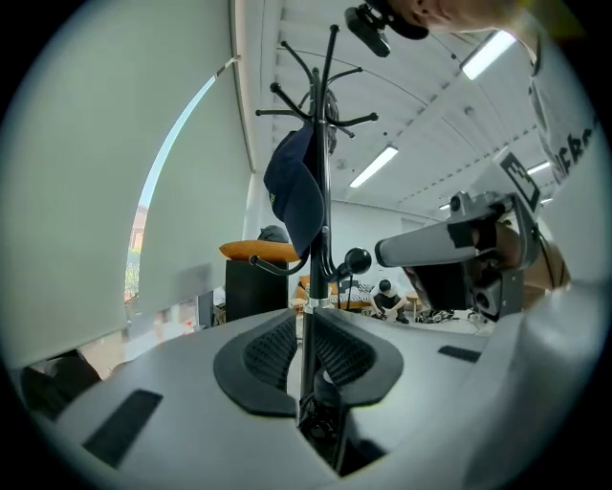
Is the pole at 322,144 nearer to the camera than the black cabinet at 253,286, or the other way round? the pole
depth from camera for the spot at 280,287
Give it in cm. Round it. 76 cm
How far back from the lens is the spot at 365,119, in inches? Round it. 10 in
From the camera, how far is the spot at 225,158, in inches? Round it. 42 in
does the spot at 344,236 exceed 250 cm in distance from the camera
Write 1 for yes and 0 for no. 1
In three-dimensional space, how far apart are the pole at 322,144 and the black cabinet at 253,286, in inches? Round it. 28 in
